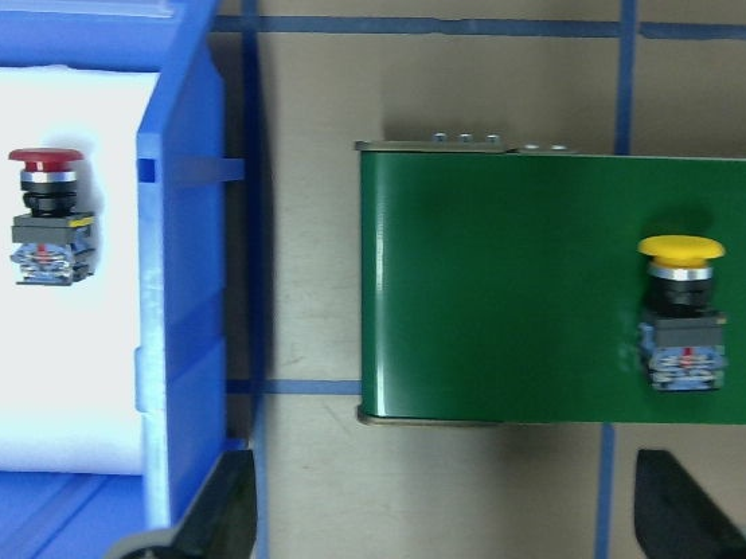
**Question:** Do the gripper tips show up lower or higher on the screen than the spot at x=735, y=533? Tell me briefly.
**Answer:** The gripper tips are higher in the shot.

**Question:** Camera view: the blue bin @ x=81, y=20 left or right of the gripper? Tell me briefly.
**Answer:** Left, as far as I can tell.

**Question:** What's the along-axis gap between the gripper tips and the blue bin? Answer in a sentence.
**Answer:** That'd be 19.3 centimeters.

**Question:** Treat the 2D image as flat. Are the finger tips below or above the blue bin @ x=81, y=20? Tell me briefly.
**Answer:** In the 2D image, the finger tips are below the blue bin @ x=81, y=20.

